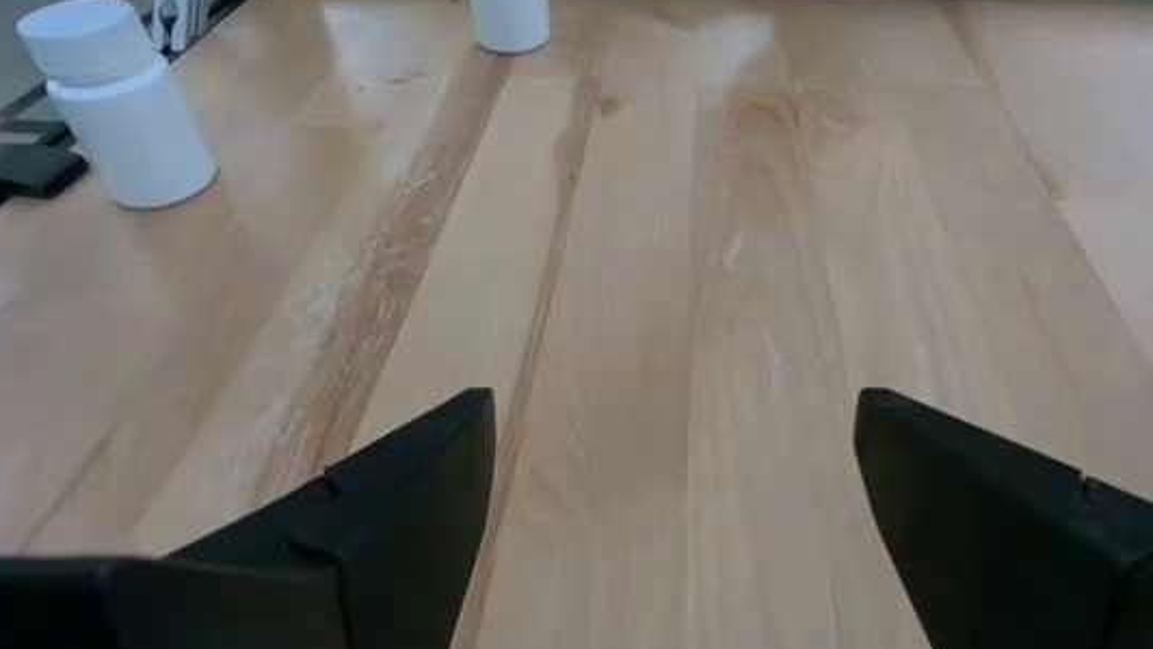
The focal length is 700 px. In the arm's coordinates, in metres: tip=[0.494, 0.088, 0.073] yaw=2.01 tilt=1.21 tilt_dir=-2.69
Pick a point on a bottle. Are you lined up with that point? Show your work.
Bottle: at (113, 89)
Spot straight below the gripper: (660, 624)
Offset right in the image ≈ -0.187 m
Offset up in the image ≈ 0.163 m
Image right, in the arm's axes = (cos(yaw), sin(yaw)) = (cos(2.01), sin(2.01)) = (-0.425, 0.905)
Image up, in the arm's axes = (-sin(yaw), cos(yaw)) = (-0.905, -0.425)
Move = offset right × image right + offset up × image up = -0.187 × (-0.425, 0.905) + 0.163 × (-0.905, -0.425) = (-0.068, -0.239) m
New position = tip + move = (0.494, 0.088) + (-0.068, -0.239) = (0.426, -0.151) m
Length of the move = √((-0.068)² + (-0.239)²) = 0.248 m
Lined up (within 0.02 m)? 0.248 ≥ 0.02, so no
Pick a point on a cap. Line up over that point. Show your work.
Cap: at (85, 35)
Spot straight below the gripper: (660, 624)
Offset right in the image ≈ -0.187 m
Offset up in the image ≈ 0.163 m
Image right, in the arm's axes = (cos(yaw), sin(yaw)) = (cos(2.01), sin(2.01)) = (-0.425, 0.905)
Image up, in the arm's axes = (-sin(yaw), cos(yaw)) = (-0.905, -0.425)
Move = offset right × image right + offset up × image up = -0.187 × (-0.425, 0.905) + 0.163 × (-0.905, -0.425) = (-0.068, -0.239) m
New position = tip + move = (0.494, 0.088) + (-0.068, -0.239) = (0.426, -0.151) m
Length of the move = √((-0.068)² + (-0.239)²) = 0.248 m
Lined up before the move (within 0.02 m)? 0.248 ≥ 0.02, so no
